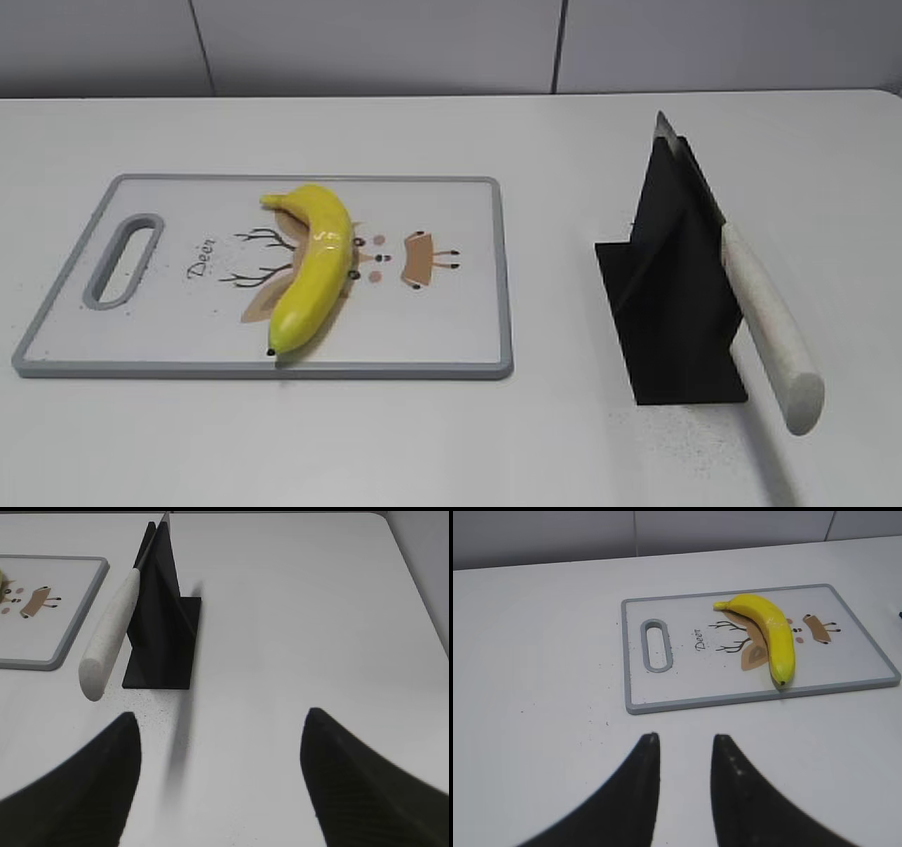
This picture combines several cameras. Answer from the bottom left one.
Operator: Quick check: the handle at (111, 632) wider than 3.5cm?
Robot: no
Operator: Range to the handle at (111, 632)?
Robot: 24.8cm
